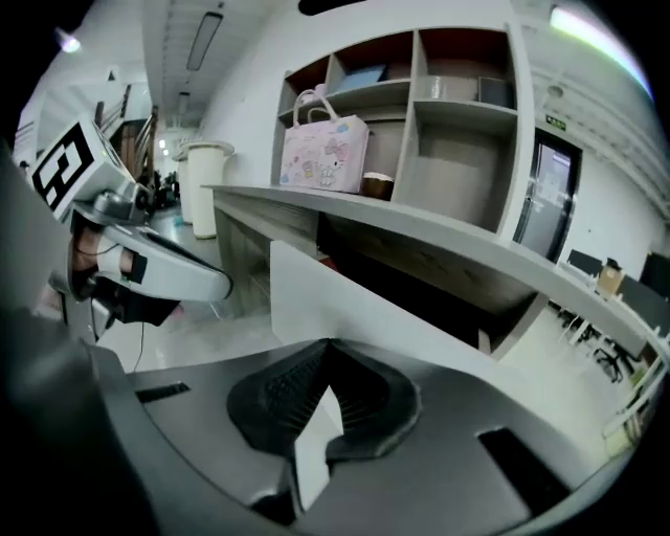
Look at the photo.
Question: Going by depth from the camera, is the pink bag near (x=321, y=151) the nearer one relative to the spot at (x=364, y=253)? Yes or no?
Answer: no

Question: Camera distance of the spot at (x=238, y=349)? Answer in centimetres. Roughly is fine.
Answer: Its depth is about 66 centimetres.

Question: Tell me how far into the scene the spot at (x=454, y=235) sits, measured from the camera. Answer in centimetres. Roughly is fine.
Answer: 6 centimetres.

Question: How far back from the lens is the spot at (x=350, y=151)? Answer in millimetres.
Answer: Approximately 424 millimetres.

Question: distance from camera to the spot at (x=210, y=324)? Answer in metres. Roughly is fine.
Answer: Looks like 0.74 metres.

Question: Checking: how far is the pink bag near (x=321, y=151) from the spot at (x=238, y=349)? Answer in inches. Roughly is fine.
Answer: Looks like 37 inches.

